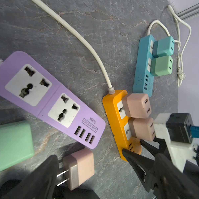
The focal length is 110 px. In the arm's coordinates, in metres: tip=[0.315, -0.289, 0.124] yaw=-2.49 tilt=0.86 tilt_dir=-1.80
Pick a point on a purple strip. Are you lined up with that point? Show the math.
Purple strip: pixel (46, 96)
Spot straight below the gripper: (56, 134)
Gap right in the picture ≈ -0.024 m
Gap up in the picture ≈ 0.054 m
Picture right, in the arm's axes = (cos(yaw), sin(yaw)) = (cos(-2.49), sin(-2.49)) = (-0.795, -0.606)
Picture up, in the arm's axes = (-sin(yaw), cos(yaw)) = (0.606, -0.795)
Move = gap right * picture right + gap up * picture up = -0.024 * (-0.795, -0.606) + 0.054 * (0.606, -0.795) = (0.052, -0.028) m
New position = tip + move = (0.315, -0.289) + (0.052, -0.028) = (0.367, -0.317) m
Distance to move = sqrt(0.052^2 + (-0.028)^2) = 0.059 m
Lined up (within 0.02 m)? 0.059 >= 0.02, so no
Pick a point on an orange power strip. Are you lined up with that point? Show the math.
Orange power strip: pixel (112, 110)
Spot straight below the gripper: (56, 134)
Gap right in the picture ≈ 0.096 m
Gap up in the picture ≈ 0.031 m
Picture right, in the arm's axes = (cos(yaw), sin(yaw)) = (cos(-2.49), sin(-2.49)) = (-0.795, -0.606)
Picture up, in the arm's axes = (-sin(yaw), cos(yaw)) = (0.606, -0.795)
Move = gap right * picture right + gap up * picture up = 0.096 * (-0.795, -0.606) + 0.031 * (0.606, -0.795) = (-0.058, -0.083) m
New position = tip + move = (0.315, -0.289) + (-0.058, -0.083) = (0.257, -0.372) m
Distance to move = sqrt((-0.058)^2 + (-0.083)^2) = 0.101 m
Lined up (within 0.02 m)? 0.101 >= 0.02, so no
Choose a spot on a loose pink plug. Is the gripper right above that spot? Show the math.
Loose pink plug: pixel (81, 168)
Spot straight below the gripper: (56, 134)
Gap right in the picture ≈ 0.029 m
Gap up in the picture ≈ -0.050 m
Picture right, in the arm's axes = (cos(yaw), sin(yaw)) = (cos(-2.49), sin(-2.49)) = (-0.795, -0.606)
Picture up, in the arm's axes = (-sin(yaw), cos(yaw)) = (0.606, -0.795)
Move = gap right * picture right + gap up * picture up = 0.029 * (-0.795, -0.606) + (-0.050) * (0.606, -0.795) = (-0.053, 0.022) m
New position = tip + move = (0.315, -0.289) + (-0.053, 0.022) = (0.262, -0.267) m
Distance to move = sqrt((-0.053)^2 + 0.022^2) = 0.057 m
Lined up (within 0.02 m)? 0.057 >= 0.02, so no
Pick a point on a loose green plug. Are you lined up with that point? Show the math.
Loose green plug: pixel (3, 147)
Spot straight below the gripper: (56, 134)
Gap right in the picture ≈ -0.063 m
Gap up in the picture ≈ 0.004 m
Picture right, in the arm's axes = (cos(yaw), sin(yaw)) = (cos(-2.49), sin(-2.49)) = (-0.795, -0.606)
Picture up, in the arm's axes = (-sin(yaw), cos(yaw)) = (0.606, -0.795)
Move = gap right * picture right + gap up * picture up = -0.063 * (-0.795, -0.606) + 0.004 * (0.606, -0.795) = (0.053, 0.035) m
New position = tip + move = (0.315, -0.289) + (0.053, 0.035) = (0.368, -0.254) m
Distance to move = sqrt(0.053^2 + 0.035^2) = 0.064 m
Lined up (within 0.02 m)? 0.064 >= 0.02, so no
